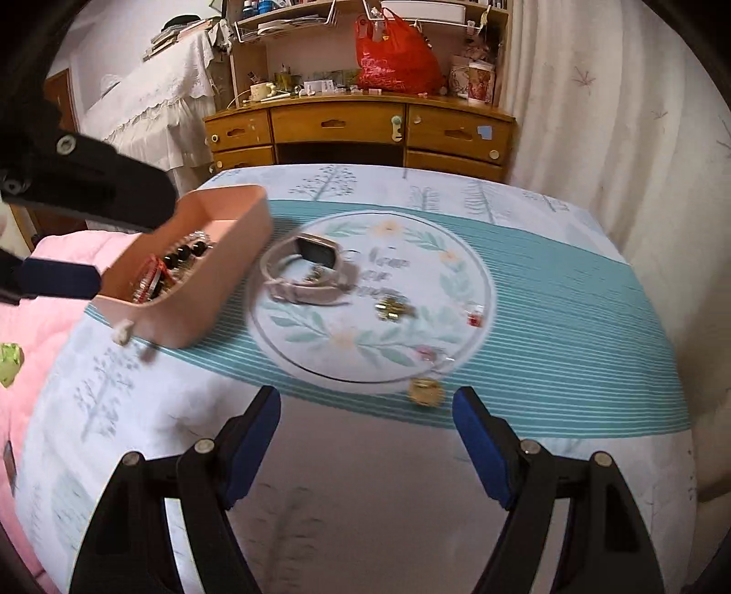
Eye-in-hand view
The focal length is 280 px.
[request] How far do you reckon the point at (446, 511) is from the point at (395, 247)? Answer in m. Tell me briefly.
[reply] Looks like 0.209 meters.
[request] Work out how far the point at (185, 238) is from the camera's viewpoint. Answer in m. Tell me briefly.
[reply] Somewhere near 0.263 meters.
[request] the depth at the point at (167, 369)? Answer in m. Tell me briefly.
[reply] Roughly 0.163 meters from the viewpoint.
[request] In terms of distance to the camera, which is greater: the point at (537, 463) or the point at (446, 511)? Tell me briefly.
[reply] I think the point at (446, 511).
[request] In this photo, does the point at (286, 167) lie less than 0.18 meters from the point the shot was taken from?
[reply] No
[request] From where the camera sits, does the point at (395, 247) lie nearer than the point at (365, 177)?
[reply] Yes
